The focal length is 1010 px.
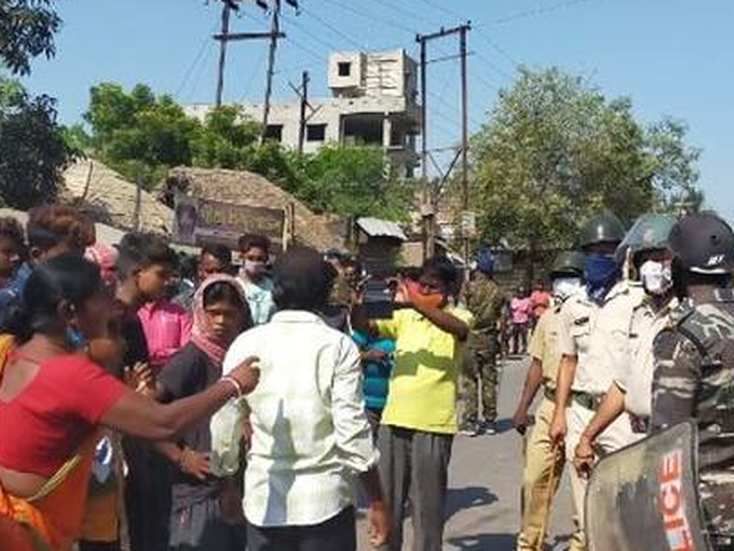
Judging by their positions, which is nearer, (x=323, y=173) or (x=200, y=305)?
(x=200, y=305)

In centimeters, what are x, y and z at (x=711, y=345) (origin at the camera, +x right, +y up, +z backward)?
(116, -23, -338)

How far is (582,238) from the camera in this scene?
6626mm

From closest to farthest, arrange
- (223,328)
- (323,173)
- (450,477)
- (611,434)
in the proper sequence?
1. (223,328)
2. (611,434)
3. (450,477)
4. (323,173)

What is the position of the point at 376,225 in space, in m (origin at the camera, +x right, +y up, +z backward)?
(0.21, 1.14, -23.13)

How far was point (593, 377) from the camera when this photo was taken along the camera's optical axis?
5496 mm

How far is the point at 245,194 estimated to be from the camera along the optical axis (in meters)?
26.6

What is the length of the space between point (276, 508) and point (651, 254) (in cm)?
246

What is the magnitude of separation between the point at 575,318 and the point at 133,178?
86.9 ft

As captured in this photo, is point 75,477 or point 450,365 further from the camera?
point 450,365

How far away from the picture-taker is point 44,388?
266 cm

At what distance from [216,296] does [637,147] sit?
27.4m

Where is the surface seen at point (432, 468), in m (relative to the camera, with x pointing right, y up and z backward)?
(0.37, -1.08, -5.68)

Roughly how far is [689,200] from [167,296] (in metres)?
34.5

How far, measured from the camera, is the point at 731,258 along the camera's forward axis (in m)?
3.52

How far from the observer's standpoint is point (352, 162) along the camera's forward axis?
119 ft

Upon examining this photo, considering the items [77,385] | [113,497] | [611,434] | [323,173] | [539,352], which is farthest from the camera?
[323,173]

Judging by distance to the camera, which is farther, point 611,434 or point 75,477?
point 611,434

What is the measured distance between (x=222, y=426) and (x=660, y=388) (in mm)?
1589

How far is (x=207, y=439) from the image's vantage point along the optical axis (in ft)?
14.3

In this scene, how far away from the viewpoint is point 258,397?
12.3 feet

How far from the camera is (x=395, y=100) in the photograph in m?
51.7

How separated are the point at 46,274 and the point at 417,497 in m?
3.31
